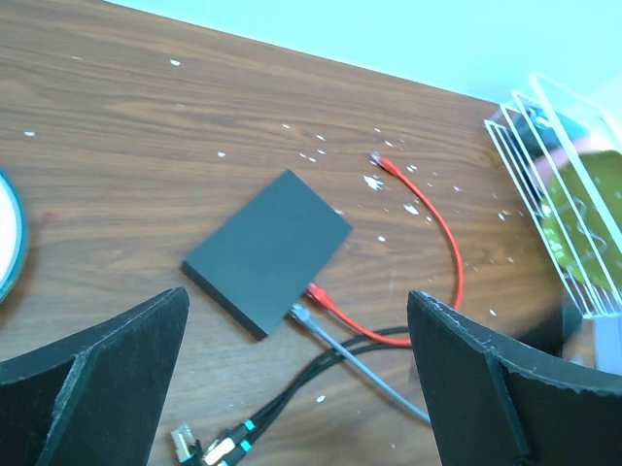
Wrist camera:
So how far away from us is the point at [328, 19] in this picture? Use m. around 0.529 metres
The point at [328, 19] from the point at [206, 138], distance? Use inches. around 10.4 inches
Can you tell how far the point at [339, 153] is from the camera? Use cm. around 50.0 centimetres
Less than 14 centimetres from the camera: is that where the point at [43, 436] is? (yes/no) yes
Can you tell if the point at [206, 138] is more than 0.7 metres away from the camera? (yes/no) no
